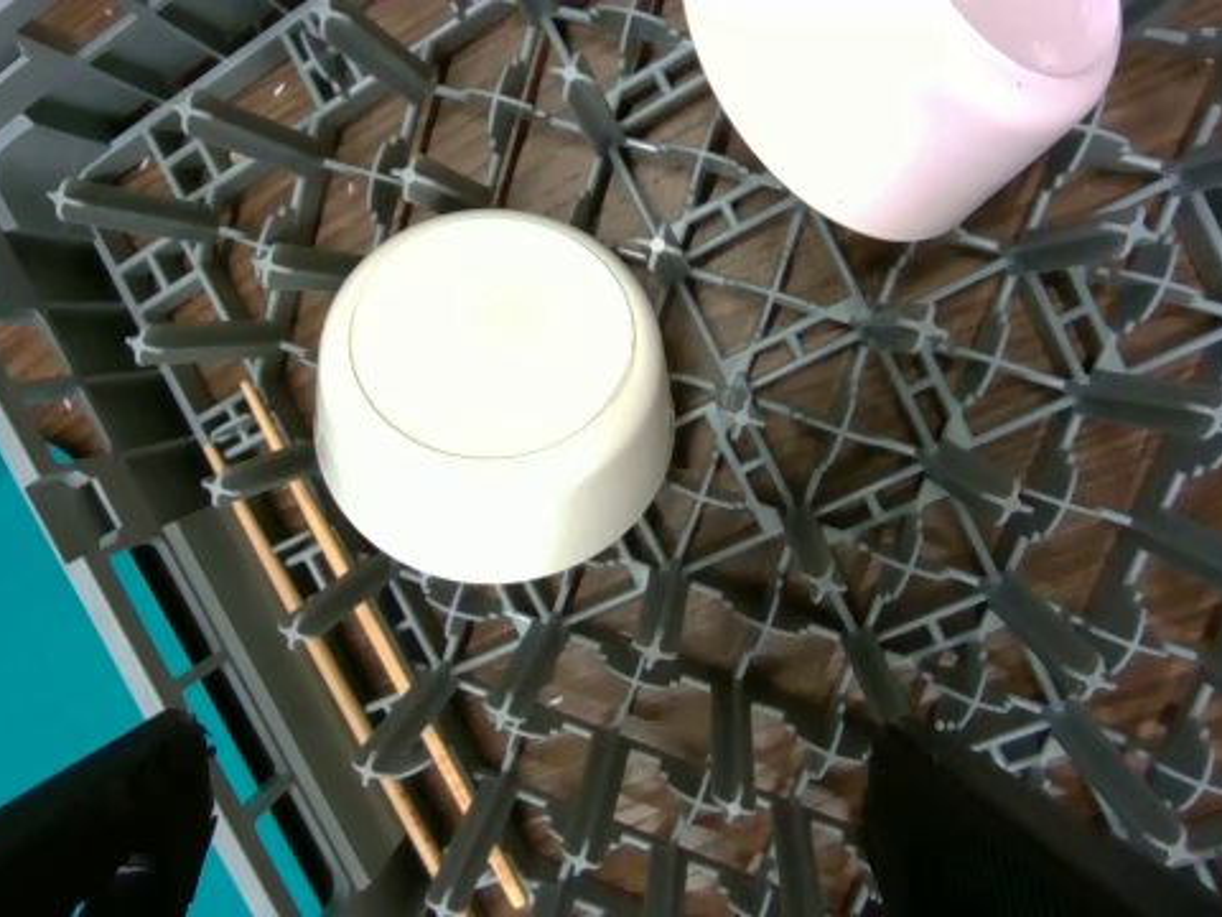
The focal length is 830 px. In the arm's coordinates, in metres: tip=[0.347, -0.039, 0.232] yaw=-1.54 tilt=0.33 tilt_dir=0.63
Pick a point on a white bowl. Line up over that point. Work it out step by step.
White bowl: at (495, 398)
Where the gripper would land: (635, 497)
Error right in the image ~ -0.037 m
Error up in the image ~ 0.029 m
Image right, in the arm's axes = (cos(yaw), sin(yaw)) = (cos(-1.54), sin(-1.54)) = (0.031, -1.000)
Image up, in the arm's axes = (-sin(yaw), cos(yaw)) = (1.000, 0.031)
Move = error right * image right + error up * image up = -0.037 * (0.031, -1.000) + 0.029 * (1.000, 0.031) = (0.028, 0.038) m
Goal = tip + move = (0.347, -0.039) + (0.028, 0.038) = (0.375, -0.001) m
Distance to move = sqrt(0.028**2 + 0.038**2) = 0.047 m
Lined up to begin with (within 0.02 m)? 0.047 >= 0.02, so no
